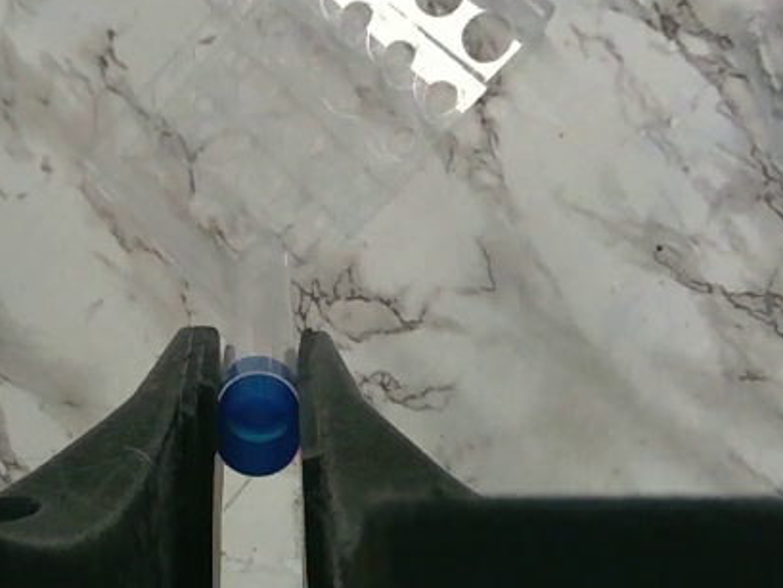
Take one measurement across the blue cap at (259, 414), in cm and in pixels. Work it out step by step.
Physical span ≈ 1.8 cm
Edges: (259, 357), (259, 475)
Apparent span = 475 − 357 = 118 px
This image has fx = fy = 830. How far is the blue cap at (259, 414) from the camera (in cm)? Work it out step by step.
Depth = focal length × physical span ÷ apparent span = 830 × 1.8 ÷ 118 = 12.7 cm
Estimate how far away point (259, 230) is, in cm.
28.7
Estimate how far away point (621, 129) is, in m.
0.261
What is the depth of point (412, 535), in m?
0.033
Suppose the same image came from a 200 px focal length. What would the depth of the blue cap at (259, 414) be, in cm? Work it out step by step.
Depth = focal length × physical span ÷ apparent span = 200 × 1.8 ÷ 118 = 3.1 cm
